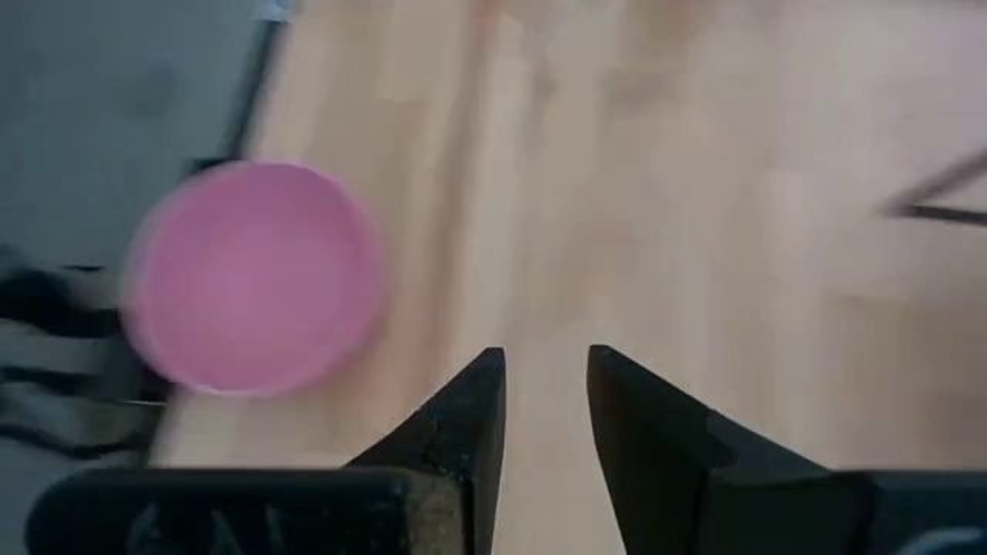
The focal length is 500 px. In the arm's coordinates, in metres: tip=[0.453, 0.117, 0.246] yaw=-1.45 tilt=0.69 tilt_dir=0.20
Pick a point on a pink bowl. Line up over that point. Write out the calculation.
Pink bowl: at (252, 293)
Going straight down, the gripper lands at: (532, 423)
Offset right in the image ~ -0.199 m
Offset up in the image ~ 0.087 m
Image right, in the arm's axes = (cos(yaw), sin(yaw)) = (cos(-1.45), sin(-1.45)) = (0.121, -0.993)
Image up, in the arm's axes = (-sin(yaw), cos(yaw)) = (0.993, 0.121)
Move = offset right * image right + offset up * image up = -0.199 * (0.121, -0.993) + 0.087 * (0.993, 0.121) = (0.062, 0.208) m
Target = tip + move = (0.453, 0.117) + (0.062, 0.208) = (0.515, 0.325) m
Distance to move = sqrt(0.062**2 + 0.208**2) = 0.217 m
Lined up already (within 0.02 m)? 0.217 >= 0.02, so no
